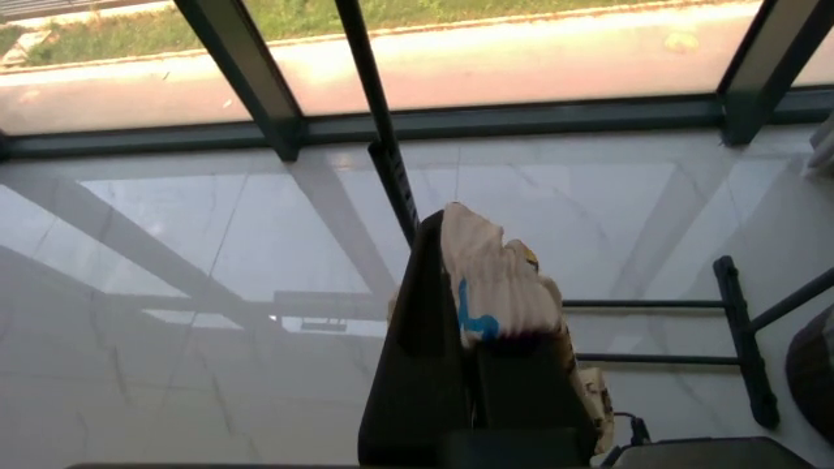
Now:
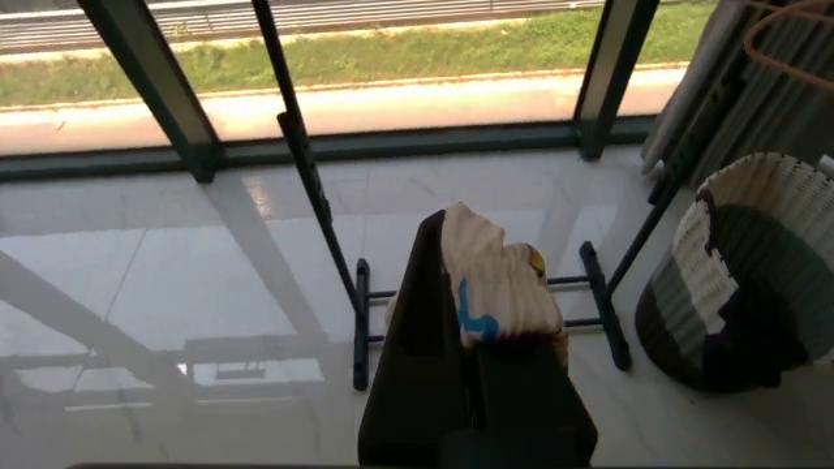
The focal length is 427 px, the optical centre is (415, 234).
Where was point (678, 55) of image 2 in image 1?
out of view
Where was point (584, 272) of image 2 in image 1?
[719, 296]
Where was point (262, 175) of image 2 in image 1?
[348, 154]
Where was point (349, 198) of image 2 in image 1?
[438, 185]
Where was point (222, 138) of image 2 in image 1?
[305, 113]
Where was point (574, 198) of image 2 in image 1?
[711, 197]
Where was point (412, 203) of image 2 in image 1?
[507, 194]
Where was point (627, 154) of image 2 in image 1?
[791, 139]
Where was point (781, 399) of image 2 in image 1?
out of view
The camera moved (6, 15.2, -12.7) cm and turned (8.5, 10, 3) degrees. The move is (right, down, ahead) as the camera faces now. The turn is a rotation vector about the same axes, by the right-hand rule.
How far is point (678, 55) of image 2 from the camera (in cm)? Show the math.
Same point in image 1: out of view, so can't triangulate
Depth by eye ≈ 130.5 cm
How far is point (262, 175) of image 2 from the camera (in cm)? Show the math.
Same point in image 1: (348, 154)
Lens distortion: small
With the camera's turn undone = (348, 154) rotated by (-8.5, -10, -3) degrees = (268, 222)
Parallax in y = 222 - 175 = 47 px
Pixels from centre = 222 - 234 = -12 px
Depth = (focal length * move down - pixels from centre * move ahead) / parallax = (427 * 15.2 - (-12) * (-12.7)) / 47 = (6490.4 - 152.4) / 47 = 6338 / 47 = 134.9 cm
